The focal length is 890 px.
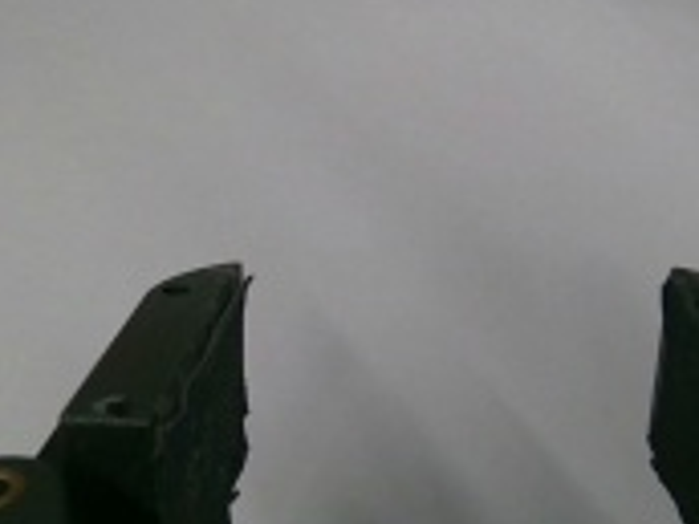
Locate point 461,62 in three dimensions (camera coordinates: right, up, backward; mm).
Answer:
(22, 38, -170)

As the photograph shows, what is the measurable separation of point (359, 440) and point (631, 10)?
0.105 m

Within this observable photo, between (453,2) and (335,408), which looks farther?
(453,2)

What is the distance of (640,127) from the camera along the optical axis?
0.520 ft

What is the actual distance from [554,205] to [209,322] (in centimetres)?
8.1

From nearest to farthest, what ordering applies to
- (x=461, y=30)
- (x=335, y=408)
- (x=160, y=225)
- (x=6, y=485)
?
(x=6, y=485), (x=335, y=408), (x=160, y=225), (x=461, y=30)

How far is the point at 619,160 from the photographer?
6.09 inches

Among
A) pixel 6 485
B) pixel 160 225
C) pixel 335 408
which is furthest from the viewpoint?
pixel 160 225

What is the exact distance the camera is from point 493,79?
6.57 inches

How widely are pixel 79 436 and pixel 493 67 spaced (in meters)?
0.122

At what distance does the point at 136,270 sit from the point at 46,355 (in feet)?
0.065

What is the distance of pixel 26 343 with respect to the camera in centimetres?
14.2

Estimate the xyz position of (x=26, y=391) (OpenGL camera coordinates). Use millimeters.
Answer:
(-50, -20, -137)

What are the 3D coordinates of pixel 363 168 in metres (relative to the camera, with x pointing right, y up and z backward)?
(0.003, 0.017, -0.157)

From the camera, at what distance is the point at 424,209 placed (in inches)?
5.95

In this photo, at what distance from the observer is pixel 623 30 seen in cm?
17.2

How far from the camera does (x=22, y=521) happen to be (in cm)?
6.4

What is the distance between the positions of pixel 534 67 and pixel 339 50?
38 mm

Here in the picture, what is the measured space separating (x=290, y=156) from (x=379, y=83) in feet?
0.078

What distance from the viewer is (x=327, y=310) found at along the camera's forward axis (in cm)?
14.1

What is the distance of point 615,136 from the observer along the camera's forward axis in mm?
158

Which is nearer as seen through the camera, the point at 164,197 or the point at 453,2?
the point at 164,197

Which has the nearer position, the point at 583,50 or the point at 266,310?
the point at 266,310
